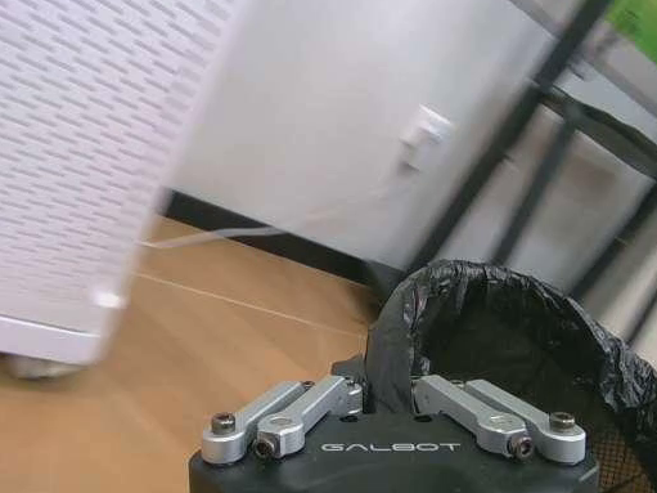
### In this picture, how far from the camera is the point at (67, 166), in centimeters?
Approximately 44.1 cm.

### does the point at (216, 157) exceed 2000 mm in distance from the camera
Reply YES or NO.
NO

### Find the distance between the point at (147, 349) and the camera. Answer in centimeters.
It's 71.0 cm away.

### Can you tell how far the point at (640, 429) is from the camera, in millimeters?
It's about 256 mm away.

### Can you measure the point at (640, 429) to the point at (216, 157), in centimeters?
That's roughly 89.5 cm.

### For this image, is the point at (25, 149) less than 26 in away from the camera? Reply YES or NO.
YES

